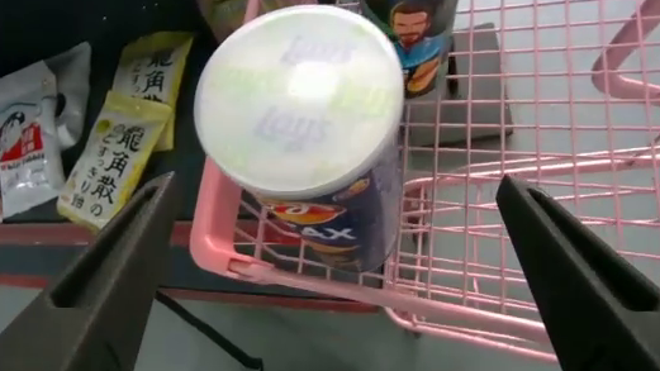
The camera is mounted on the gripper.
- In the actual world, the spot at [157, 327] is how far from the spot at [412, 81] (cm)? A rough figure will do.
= 93
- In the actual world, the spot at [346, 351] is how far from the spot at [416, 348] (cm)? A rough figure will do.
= 14
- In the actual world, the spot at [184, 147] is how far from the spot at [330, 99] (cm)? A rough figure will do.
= 46
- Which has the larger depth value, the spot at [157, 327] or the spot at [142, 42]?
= spot at [157, 327]
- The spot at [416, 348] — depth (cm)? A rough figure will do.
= 83
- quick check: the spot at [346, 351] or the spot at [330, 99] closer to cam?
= spot at [330, 99]
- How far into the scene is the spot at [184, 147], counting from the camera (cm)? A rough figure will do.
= 54
